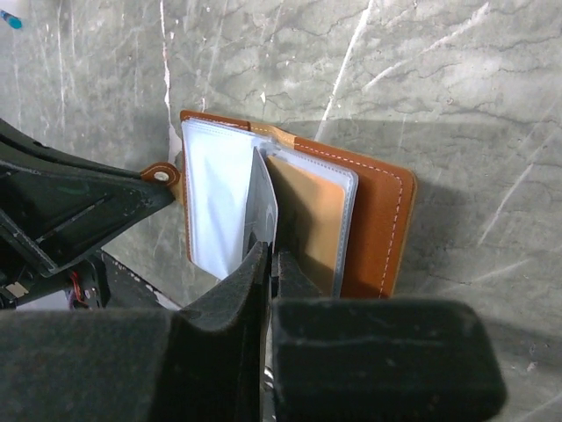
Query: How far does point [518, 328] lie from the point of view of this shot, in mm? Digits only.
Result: 118
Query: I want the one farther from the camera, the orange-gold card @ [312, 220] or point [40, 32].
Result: point [40, 32]
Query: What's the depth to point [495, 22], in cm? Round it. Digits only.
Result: 10
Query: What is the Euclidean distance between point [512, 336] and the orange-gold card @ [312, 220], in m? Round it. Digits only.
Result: 0.08
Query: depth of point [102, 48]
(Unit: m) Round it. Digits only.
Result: 0.26
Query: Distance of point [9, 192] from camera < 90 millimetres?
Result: nope
